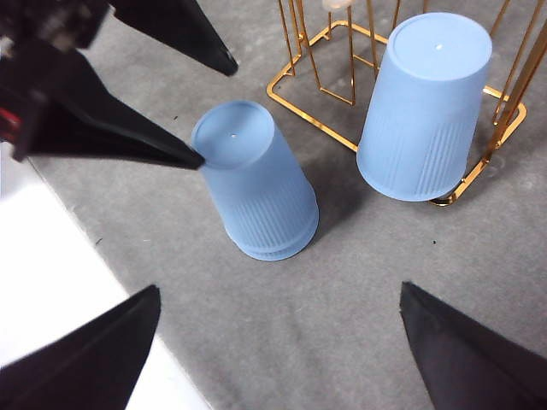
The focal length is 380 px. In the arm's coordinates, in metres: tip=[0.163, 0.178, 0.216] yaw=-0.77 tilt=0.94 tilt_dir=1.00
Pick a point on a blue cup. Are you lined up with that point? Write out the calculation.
Blue cup: pixel (262, 194)
Spot straight below the gripper: (345, 375)
Error right in the picture ~ -0.038 m
Error up in the picture ~ 0.101 m
Picture right, in the arm's axes = (cos(yaw), sin(yaw)) = (cos(-0.77), sin(-0.77)) = (0.718, -0.696)
Picture up, in the arm's axes = (-sin(yaw), cos(yaw)) = (0.696, 0.718)
Move = error right * picture right + error up * picture up = -0.038 * (0.718, -0.696) + 0.101 * (0.696, 0.718) = (0.043, 0.099) m
Goal = tip + move = (0.163, 0.178) + (0.043, 0.099) = (0.206, 0.277) m
Length of the move = sqrt(0.043**2 + 0.099**2) = 0.108 m
Lined up (within 0.02 m)? 0.108 >= 0.02, so no
